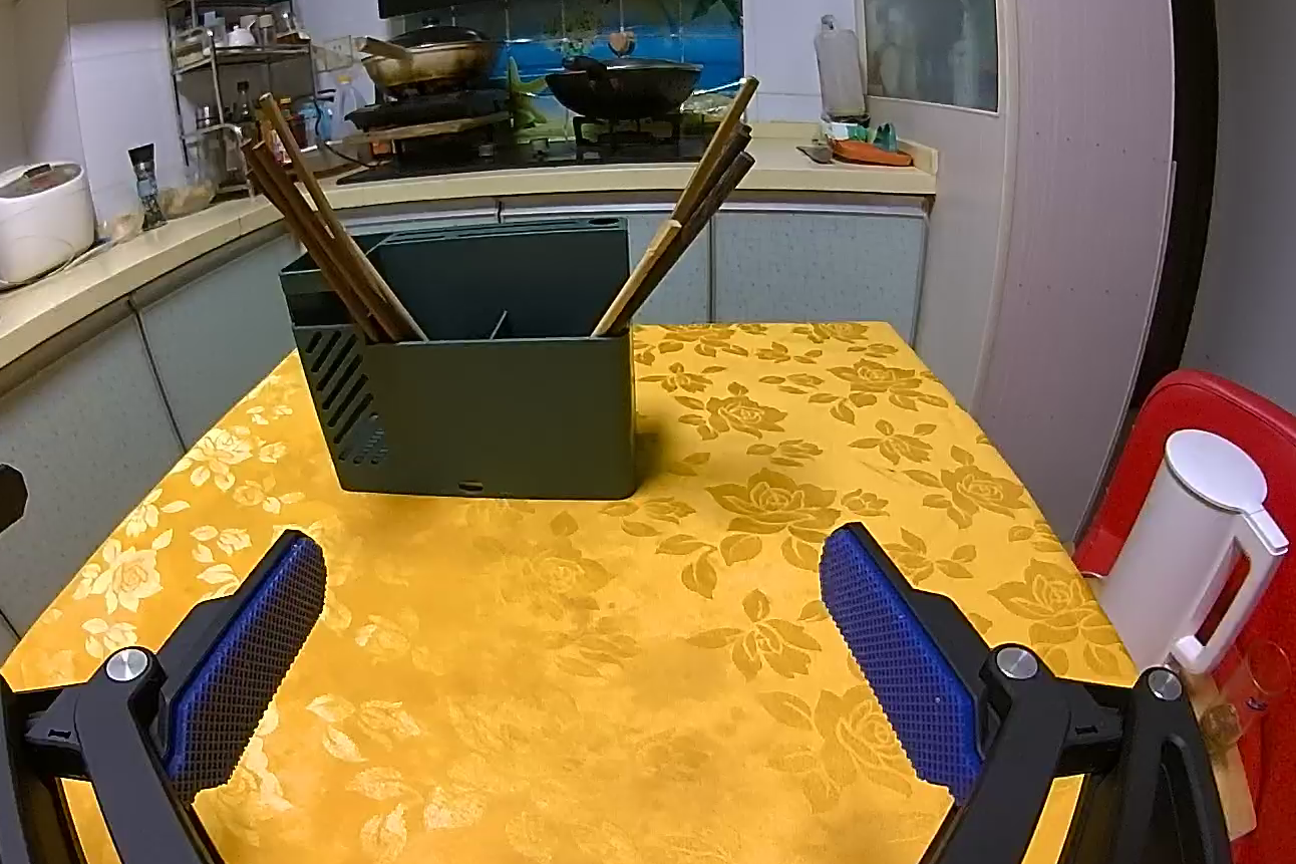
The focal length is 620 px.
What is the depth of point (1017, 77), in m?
0.548
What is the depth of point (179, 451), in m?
0.838
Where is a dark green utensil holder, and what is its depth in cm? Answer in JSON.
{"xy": [508, 400], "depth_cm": 35.8}
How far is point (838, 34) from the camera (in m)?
1.149
